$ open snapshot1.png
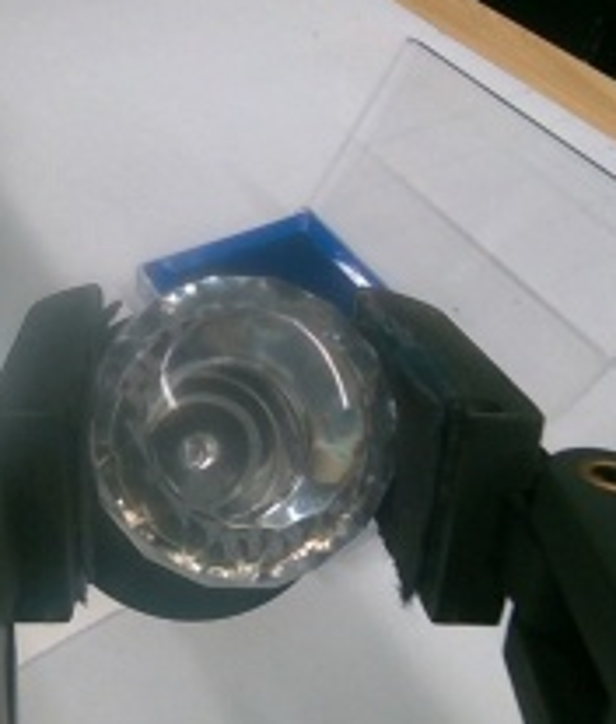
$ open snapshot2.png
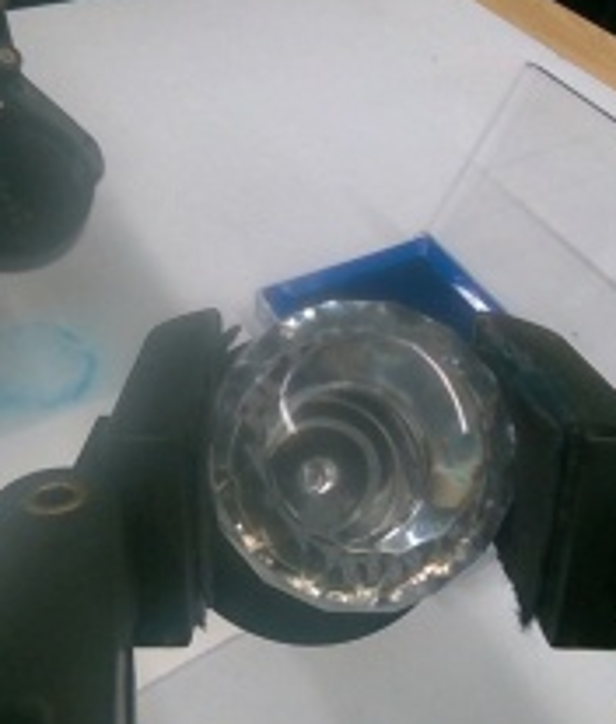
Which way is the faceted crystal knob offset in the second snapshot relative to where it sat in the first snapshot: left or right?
right
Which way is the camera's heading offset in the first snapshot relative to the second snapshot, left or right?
right
